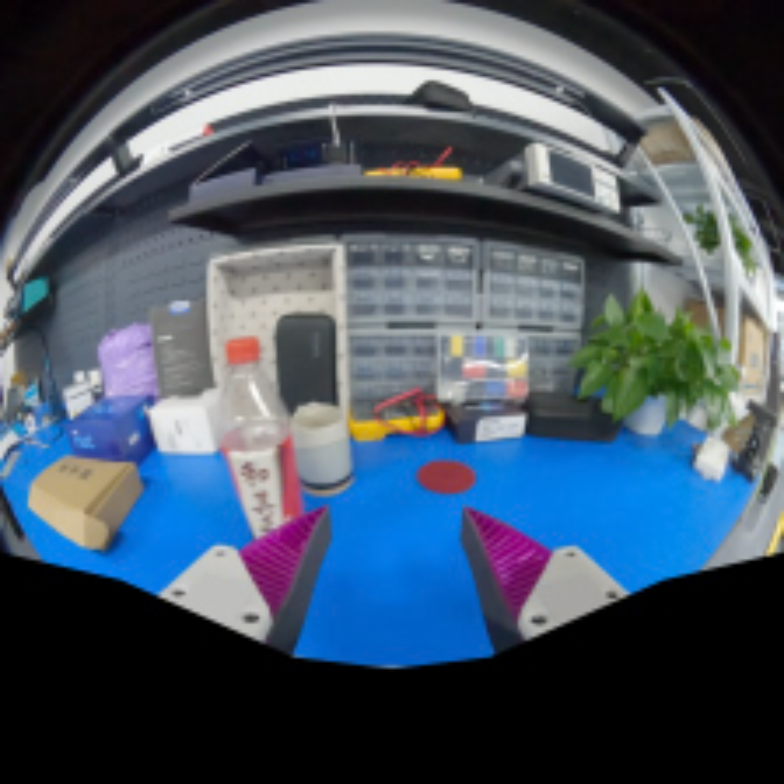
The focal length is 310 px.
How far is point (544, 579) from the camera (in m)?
0.075
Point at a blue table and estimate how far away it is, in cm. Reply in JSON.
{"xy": [404, 544], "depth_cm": 31.2}
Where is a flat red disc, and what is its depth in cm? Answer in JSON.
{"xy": [446, 477], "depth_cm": 43.6}
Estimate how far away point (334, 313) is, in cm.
55.8
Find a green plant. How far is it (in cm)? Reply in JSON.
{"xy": [652, 362], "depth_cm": 39.8}
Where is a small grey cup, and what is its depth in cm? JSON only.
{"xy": [323, 446], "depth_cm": 37.5}
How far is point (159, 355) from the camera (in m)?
0.481
